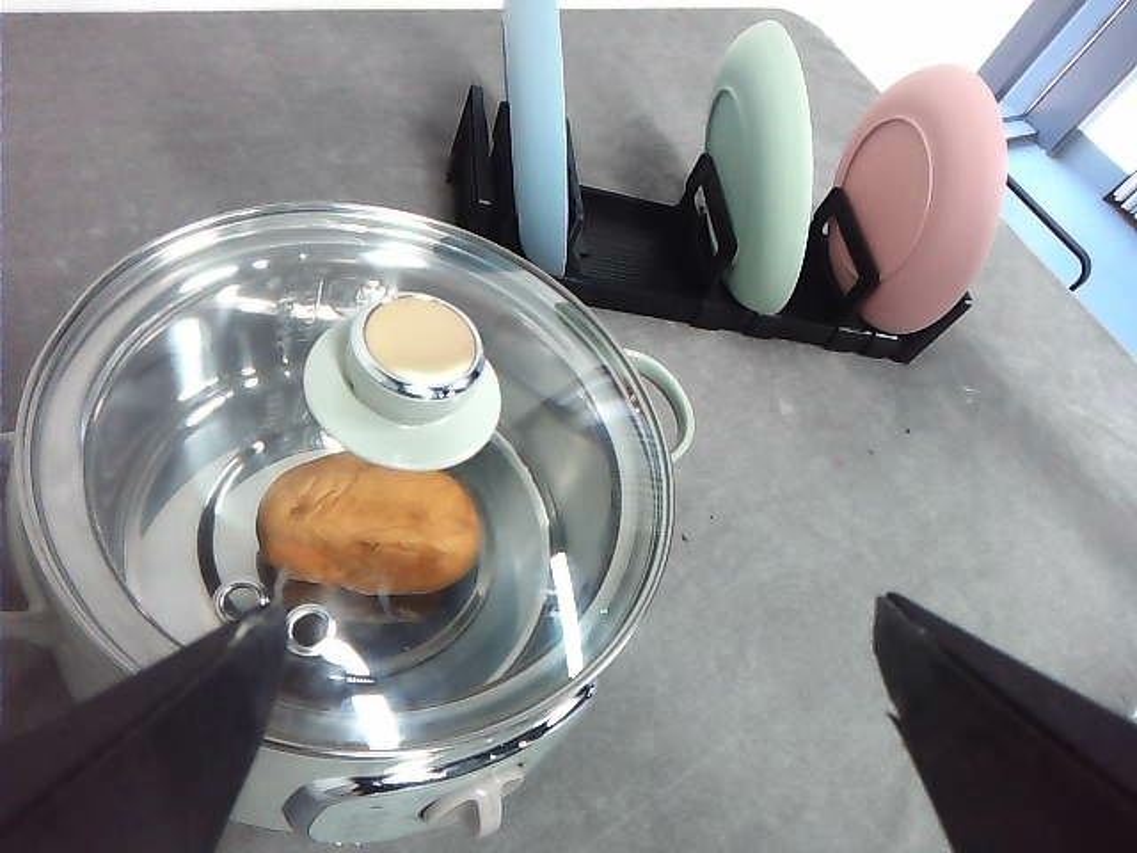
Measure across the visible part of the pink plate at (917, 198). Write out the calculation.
Physical size ≈ 19.4 cm
Edges: (895, 332), (940, 66)
Size in pixels = sqrt((940 - 895)^2 + (332 - 66)^2) = 270 px
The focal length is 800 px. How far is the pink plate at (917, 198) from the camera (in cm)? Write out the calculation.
Depth = focal length * physical size / size in pixels = 800 * 19.4 / 270 = 57.5 cm
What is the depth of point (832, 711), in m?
0.483
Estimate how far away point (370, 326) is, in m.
0.278
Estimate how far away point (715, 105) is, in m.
0.598
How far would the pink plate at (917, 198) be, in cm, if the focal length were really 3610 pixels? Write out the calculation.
Depth = focal length * physical size / size in pixels = 3610 * 19.4 / 270 = 259.4 cm
